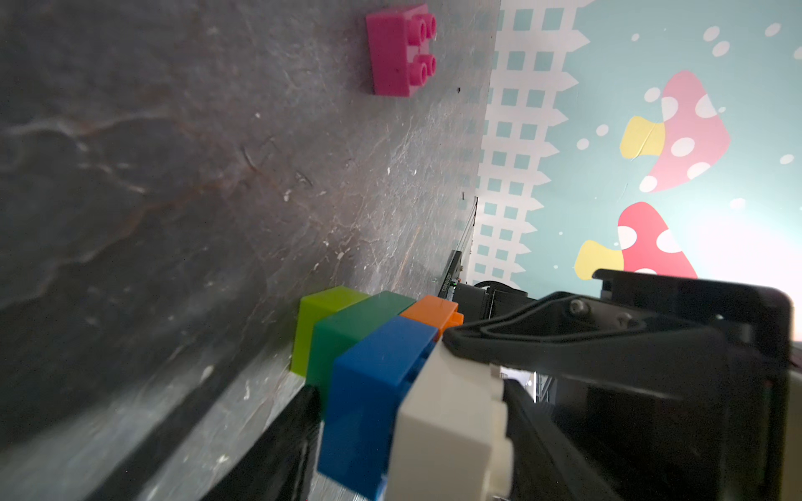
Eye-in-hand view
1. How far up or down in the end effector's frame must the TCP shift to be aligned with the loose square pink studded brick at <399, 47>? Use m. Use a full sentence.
For the arm to point straight at the loose square pink studded brick at <399, 47>, its up/down shift in the end effector's frame is 0.105 m up.
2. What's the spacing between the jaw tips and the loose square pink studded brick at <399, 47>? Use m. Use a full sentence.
The distance from the fingertips to the loose square pink studded brick at <399, 47> is 0.140 m.
